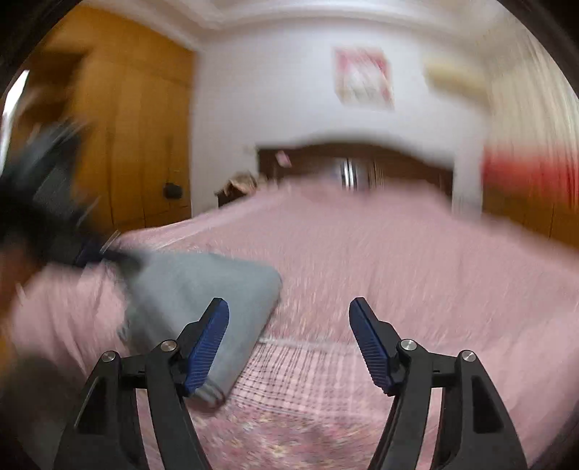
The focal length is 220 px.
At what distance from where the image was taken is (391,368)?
0.074 metres

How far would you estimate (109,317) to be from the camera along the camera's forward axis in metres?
0.236

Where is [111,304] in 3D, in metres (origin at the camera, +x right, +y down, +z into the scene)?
(-0.274, 0.092, 0.260)

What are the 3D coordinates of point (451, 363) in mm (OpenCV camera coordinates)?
(70, 51, 66)

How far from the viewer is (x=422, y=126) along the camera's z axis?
6.641 feet

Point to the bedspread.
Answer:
[398, 253]

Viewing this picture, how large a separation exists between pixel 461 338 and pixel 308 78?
9.984ft

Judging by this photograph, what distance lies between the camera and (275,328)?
0.853ft

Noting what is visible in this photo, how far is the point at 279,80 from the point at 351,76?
3.077 feet

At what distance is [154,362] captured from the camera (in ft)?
0.207

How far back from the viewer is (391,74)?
1.970m

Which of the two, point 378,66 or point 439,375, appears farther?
point 378,66

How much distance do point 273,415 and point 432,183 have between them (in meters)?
2.594

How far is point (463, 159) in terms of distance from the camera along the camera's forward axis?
1.835 m

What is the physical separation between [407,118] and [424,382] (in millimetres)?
2879

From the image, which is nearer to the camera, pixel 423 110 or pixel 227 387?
pixel 227 387

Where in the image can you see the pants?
[203,289]

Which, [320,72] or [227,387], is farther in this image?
[320,72]

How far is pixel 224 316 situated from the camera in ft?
0.364
